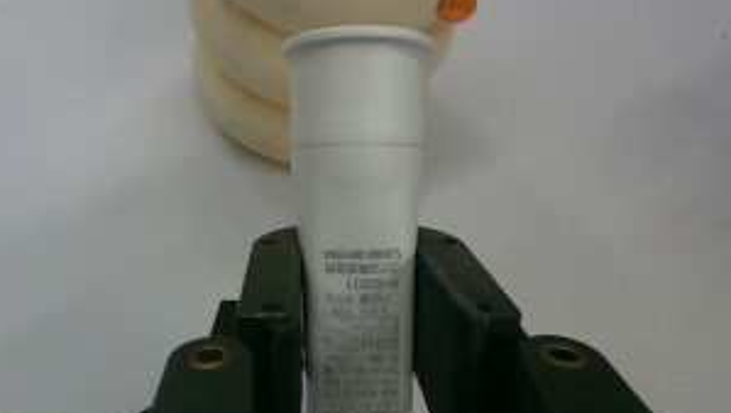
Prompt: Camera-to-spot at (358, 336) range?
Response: Approximately 8.7 cm.

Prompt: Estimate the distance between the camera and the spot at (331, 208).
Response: Approximately 8.6 cm.

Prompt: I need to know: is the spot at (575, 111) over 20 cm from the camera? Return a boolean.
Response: True

